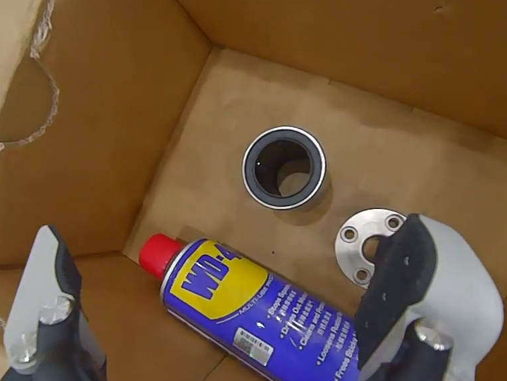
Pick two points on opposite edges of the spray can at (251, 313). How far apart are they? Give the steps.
Real size ≈ 6.1 cm
Edge pixels: (227, 351), (277, 275)
Size in pixels = √((277 − 227)² + (351 − 275)²) = 91 px
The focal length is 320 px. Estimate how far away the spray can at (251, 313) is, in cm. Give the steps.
Depth = focal length × real size / size in pixels = 320 × 6.1 / 91 = 21.5 cm
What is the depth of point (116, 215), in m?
0.293
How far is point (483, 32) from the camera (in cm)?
12.8
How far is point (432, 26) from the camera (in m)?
0.139
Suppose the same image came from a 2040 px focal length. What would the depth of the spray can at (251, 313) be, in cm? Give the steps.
Depth = focal length × real size / size in pixels = 2040 × 6.1 / 91 = 136.7 cm
